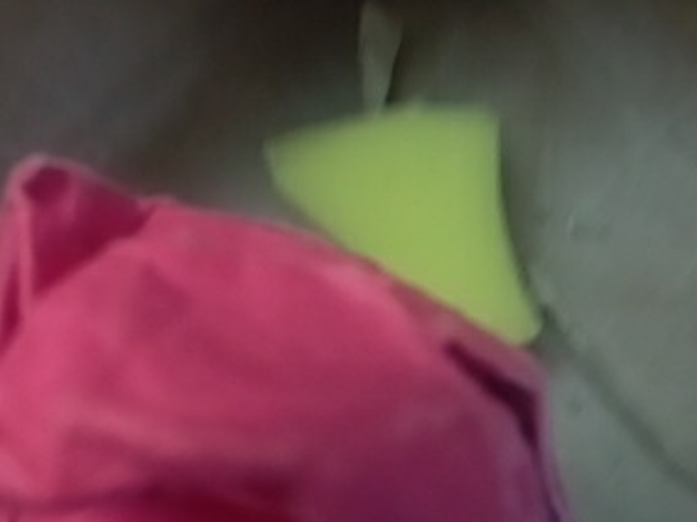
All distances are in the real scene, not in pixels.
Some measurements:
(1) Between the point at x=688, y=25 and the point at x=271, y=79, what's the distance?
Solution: 0.102 meters.
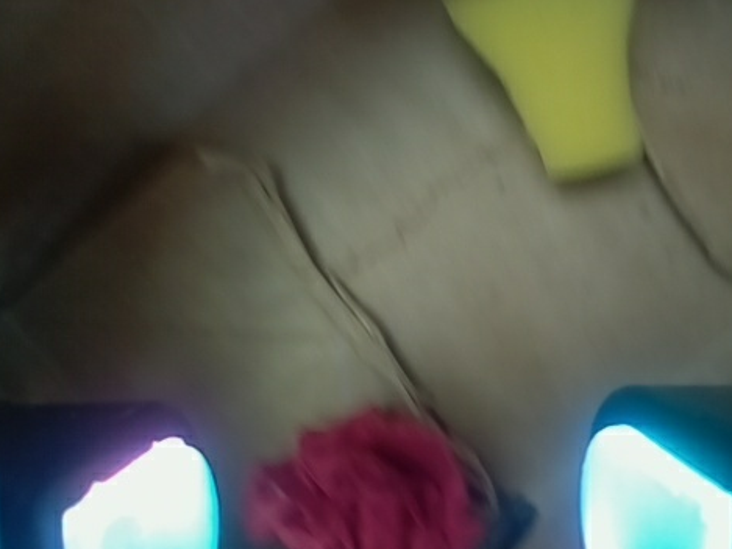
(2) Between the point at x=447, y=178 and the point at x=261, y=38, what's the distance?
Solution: 0.072 meters.
